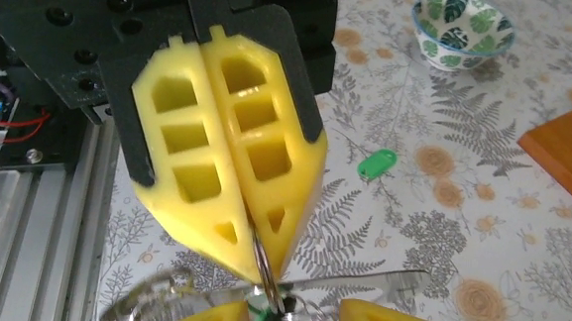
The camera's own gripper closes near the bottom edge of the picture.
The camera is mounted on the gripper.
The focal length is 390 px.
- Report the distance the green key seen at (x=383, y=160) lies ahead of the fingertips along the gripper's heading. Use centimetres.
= 29
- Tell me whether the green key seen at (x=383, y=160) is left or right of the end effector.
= right
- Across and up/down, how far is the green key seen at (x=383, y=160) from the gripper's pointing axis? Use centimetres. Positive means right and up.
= (10, -8)
